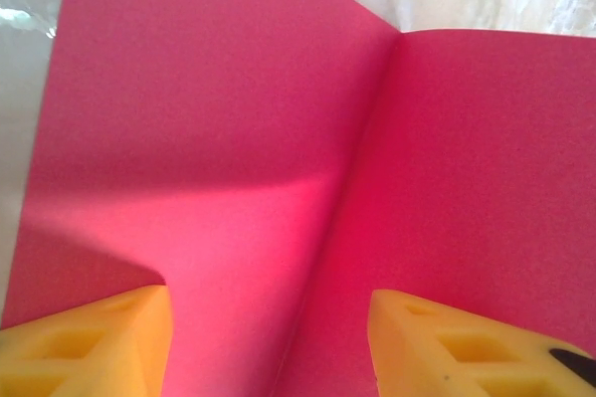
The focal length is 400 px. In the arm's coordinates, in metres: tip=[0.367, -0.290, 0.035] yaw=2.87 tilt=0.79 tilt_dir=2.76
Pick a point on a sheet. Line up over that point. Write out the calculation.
Sheet: pixel (255, 149)
Where the gripper would land: (224, 268)
Offset right in the image: about 0.012 m
Offset up in the image: about 0.031 m
Image right, in the arm's axes = (cos(yaw), sin(yaw)) = (cos(2.87), sin(2.87)) = (-0.963, 0.268)
Image up, in the arm's axes = (-sin(yaw), cos(yaw)) = (-0.268, -0.963)
Move = offset right * image right + offset up * image up = 0.012 * (-0.963, 0.268) + 0.031 * (-0.268, -0.963) = (-0.020, -0.027) m
Goal = tip + move = (0.367, -0.290) + (-0.020, -0.027) = (0.347, -0.317) m
Distance to move = sqrt((-0.020)^2 + (-0.027)^2) = 0.034 m
Lined up before the move (within 0.02 m)? 0.034 >= 0.02, so no
